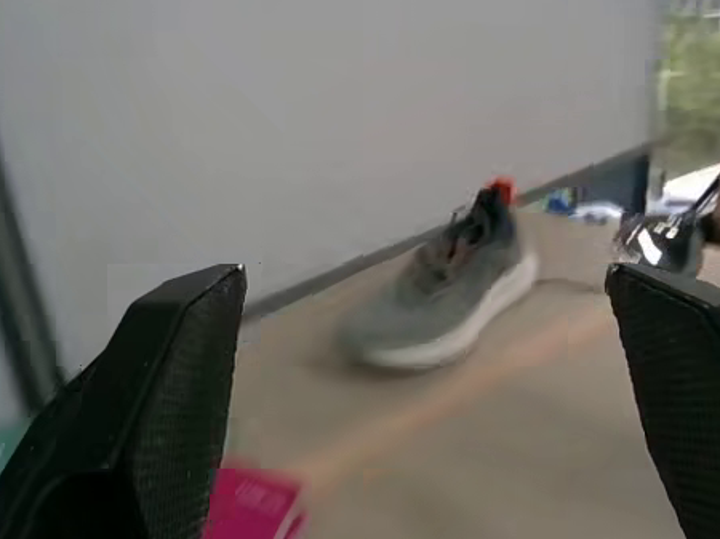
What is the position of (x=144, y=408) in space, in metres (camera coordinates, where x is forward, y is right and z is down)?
(0.064, -0.021, 0.014)

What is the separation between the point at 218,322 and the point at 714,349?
61mm

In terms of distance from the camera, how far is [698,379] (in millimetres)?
76

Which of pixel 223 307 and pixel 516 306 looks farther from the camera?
pixel 516 306

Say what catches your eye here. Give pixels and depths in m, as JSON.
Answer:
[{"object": "shoe", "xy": [440, 291], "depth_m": 0.605}]

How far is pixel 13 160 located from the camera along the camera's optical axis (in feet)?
2.25

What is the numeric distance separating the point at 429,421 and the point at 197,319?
45.4 centimetres

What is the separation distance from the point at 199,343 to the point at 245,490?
1.065 ft

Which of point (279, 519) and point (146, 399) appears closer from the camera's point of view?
point (146, 399)

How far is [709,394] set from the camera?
0.243 ft

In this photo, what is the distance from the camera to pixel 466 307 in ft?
1.97

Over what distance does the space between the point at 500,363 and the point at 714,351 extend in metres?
0.52

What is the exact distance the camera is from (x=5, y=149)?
0.68 meters

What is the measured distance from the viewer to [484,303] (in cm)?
61.6

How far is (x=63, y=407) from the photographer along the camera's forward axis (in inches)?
2.57

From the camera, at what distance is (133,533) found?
62 mm

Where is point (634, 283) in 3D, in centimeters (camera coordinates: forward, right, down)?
(9.5, 4.1, 0.2)
